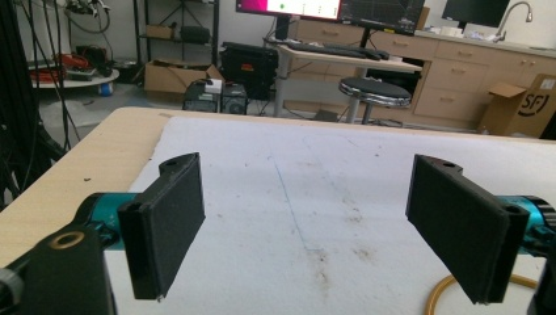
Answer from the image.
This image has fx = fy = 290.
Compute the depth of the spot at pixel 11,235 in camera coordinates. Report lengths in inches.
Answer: 8.4 in
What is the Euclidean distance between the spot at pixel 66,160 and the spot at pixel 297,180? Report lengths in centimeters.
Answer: 25.7 cm
